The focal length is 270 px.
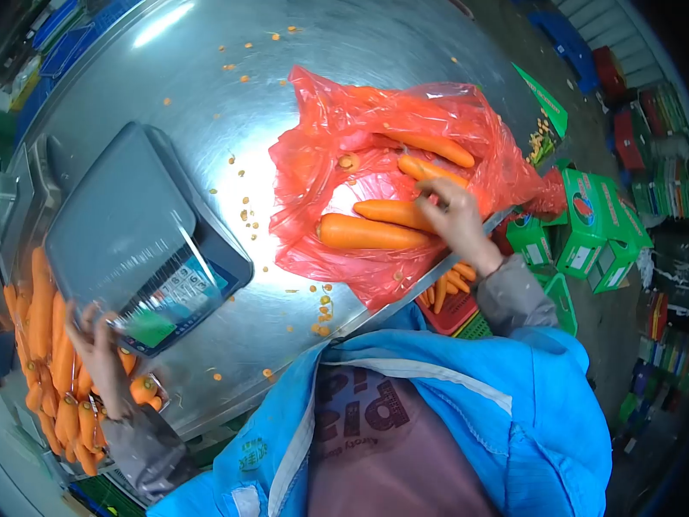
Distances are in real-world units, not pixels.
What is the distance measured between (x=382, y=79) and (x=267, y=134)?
0.26 m

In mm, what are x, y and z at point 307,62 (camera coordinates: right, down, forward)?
(-63, -395, 420)

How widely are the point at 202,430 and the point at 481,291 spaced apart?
1.925 feet

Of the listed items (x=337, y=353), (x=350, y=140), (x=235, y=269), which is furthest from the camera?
(x=350, y=140)

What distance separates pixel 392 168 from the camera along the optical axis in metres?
0.45

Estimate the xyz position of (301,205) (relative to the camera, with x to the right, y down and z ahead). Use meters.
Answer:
(-0.053, -0.066, 0.322)

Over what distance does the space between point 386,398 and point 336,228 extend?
256 mm

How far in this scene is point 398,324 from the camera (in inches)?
21.47

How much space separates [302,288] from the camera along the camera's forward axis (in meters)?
0.46

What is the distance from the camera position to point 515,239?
901mm

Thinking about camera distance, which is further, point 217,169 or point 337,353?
point 217,169

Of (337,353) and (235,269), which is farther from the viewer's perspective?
(235,269)

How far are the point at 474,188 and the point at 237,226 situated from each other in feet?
1.37

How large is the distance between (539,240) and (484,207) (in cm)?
66.9

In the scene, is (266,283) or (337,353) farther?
(266,283)

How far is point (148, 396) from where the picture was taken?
14.86 inches

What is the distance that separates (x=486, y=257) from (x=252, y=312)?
390 millimetres

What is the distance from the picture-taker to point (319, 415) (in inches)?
8.52

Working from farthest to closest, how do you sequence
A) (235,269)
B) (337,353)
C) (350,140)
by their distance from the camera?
(350,140), (235,269), (337,353)

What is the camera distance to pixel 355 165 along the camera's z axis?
1.441 ft

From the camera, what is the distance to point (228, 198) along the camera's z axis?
430 mm

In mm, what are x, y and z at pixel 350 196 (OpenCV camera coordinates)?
(11, -107, 449)

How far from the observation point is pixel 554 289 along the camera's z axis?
82.7cm
